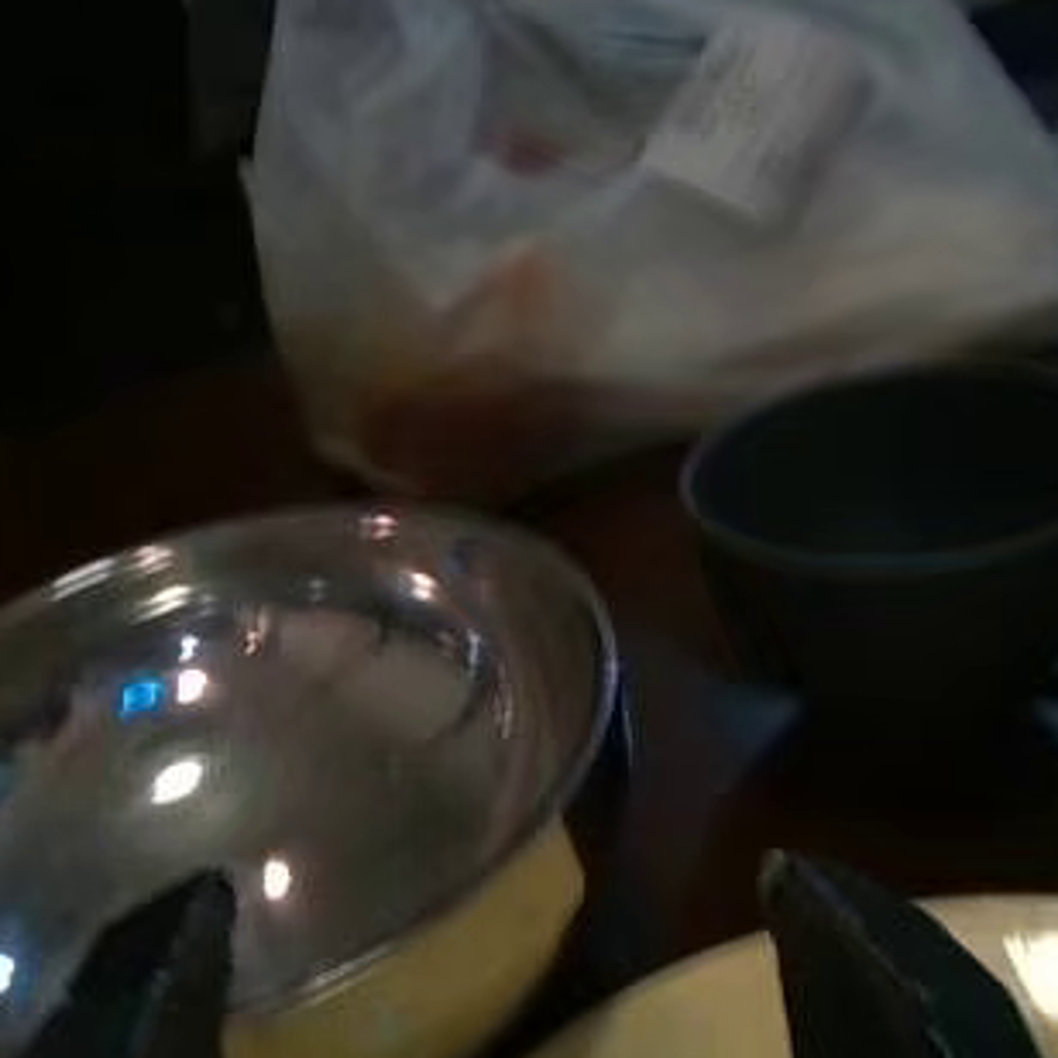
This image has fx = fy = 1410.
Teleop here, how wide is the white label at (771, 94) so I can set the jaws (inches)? ~2.1 in
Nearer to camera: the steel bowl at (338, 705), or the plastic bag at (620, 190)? The steel bowl
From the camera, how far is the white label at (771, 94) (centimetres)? ~42.2 cm
